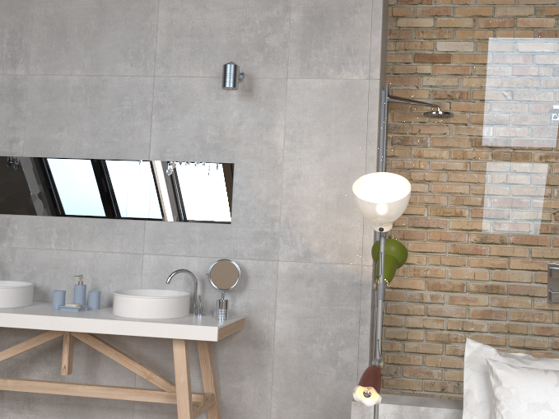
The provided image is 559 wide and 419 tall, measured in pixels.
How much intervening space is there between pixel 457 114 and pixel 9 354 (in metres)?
2.99

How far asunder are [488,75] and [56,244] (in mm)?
2894

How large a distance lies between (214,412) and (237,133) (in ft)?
5.58

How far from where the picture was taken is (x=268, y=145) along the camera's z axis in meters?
4.52

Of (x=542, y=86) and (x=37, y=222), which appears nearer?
(x=542, y=86)

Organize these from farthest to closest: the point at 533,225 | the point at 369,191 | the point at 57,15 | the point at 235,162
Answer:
the point at 57,15
the point at 235,162
the point at 533,225
the point at 369,191

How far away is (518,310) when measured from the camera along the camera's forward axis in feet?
11.7

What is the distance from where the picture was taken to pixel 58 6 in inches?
191

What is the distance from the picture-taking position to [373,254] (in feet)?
11.7

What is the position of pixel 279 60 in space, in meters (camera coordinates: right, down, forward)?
(0.00, -0.93, 4.52)

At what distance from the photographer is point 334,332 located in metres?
4.40

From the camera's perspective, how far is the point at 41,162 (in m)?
4.84

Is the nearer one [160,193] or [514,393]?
[514,393]

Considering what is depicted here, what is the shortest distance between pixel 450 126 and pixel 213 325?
1.65 m

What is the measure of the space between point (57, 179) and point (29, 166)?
8.4 inches

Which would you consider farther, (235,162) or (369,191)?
(235,162)

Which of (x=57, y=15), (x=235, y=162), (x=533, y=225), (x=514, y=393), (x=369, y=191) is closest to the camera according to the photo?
(x=514, y=393)

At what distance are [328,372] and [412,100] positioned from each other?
5.65ft

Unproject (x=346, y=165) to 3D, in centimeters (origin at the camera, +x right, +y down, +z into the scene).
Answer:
(41, -27, 441)

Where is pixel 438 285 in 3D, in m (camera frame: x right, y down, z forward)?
(0.80, 0.38, 3.66)

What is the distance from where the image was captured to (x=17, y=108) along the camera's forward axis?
490 centimetres

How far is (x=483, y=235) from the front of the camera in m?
3.61

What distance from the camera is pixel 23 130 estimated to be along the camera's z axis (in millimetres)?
4886
